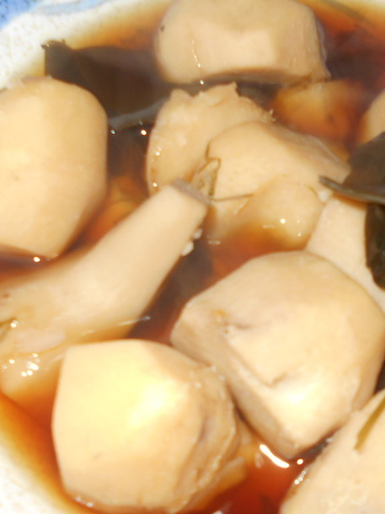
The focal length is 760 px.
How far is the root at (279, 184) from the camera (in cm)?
22.3
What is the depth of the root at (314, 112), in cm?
25.7
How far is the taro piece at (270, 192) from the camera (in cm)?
22.3
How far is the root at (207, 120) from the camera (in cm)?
21.2
